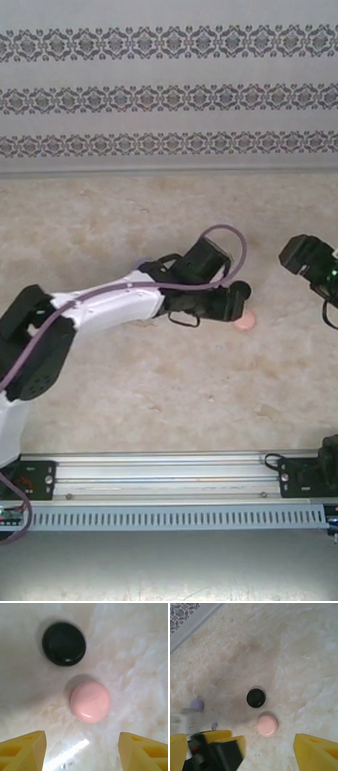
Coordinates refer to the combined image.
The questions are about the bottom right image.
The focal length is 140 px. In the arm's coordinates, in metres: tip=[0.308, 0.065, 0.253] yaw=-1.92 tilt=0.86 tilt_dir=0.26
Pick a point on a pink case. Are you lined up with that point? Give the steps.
Pink case: at (267, 725)
Going straight down, the gripper lands at: (302, 725)
Gap right in the image ≈ -0.070 m
Gap up in the image ≈ 0.000 m
Image right, in the arm's axes = (cos(yaw), sin(yaw)) = (cos(-1.92), sin(-1.92)) = (-0.342, -0.940)
Image up, in the arm's axes = (-sin(yaw), cos(yaw)) = (0.940, -0.342)
Move = gap right × image right + gap up × image up = -0.070 × (-0.342, -0.940) + 0.000 × (0.940, -0.342) = (0.024, 0.066) m
Target = tip + move = (0.308, 0.065) + (0.024, 0.066) = (0.332, 0.131) m
Length of the move = √(0.024² + 0.066²) = 0.070 m
Lined up (within 0.02 m)? 0.070 ≥ 0.02, so no
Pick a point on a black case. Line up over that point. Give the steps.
Black case: at (256, 698)
Going straight down, the gripper lands at: (302, 725)
Gap right in the image ≈ -0.098 m
Gap up in the image ≈ 0.064 m
Image right, in the arm's axes = (cos(yaw), sin(yaw)) = (cos(-1.92), sin(-1.92)) = (-0.342, -0.940)
Image up, in the arm's axes = (-sin(yaw), cos(yaw)) = (0.940, -0.342)
Move = gap right × image right + gap up × image up = -0.098 × (-0.342, -0.940) + 0.064 × (0.940, -0.342) = (0.094, 0.070) m
Target = tip + move = (0.308, 0.065) + (0.094, 0.070) = (0.402, 0.135) m
Length of the move = √(0.094² + 0.070²) = 0.117 m
Lined up before moving (within 0.02 m)? 0.117 ≥ 0.02, so no
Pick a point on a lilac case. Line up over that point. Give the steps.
Lilac case: at (196, 704)
Going straight down, the gripper lands at: (302, 725)
Gap right in the image ≈ -0.310 m
Gap up in the image ≈ 0.060 m
Image right, in the arm's axes = (cos(yaw), sin(yaw)) = (cos(-1.92), sin(-1.92)) = (-0.342, -0.940)
Image up, in the arm's axes = (-sin(yaw), cos(yaw)) = (0.940, -0.342)
Move = gap right × image right + gap up × image up = -0.310 × (-0.342, -0.940) + 0.060 × (0.940, -0.342) = (0.162, 0.271) m
Target = tip + move = (0.308, 0.065) + (0.162, 0.271) = (0.470, 0.336) m
Length of the move = √(0.162² + 0.271²) = 0.316 m
Lined up before moving (within 0.02 m)? 0.316 ≥ 0.02, so no
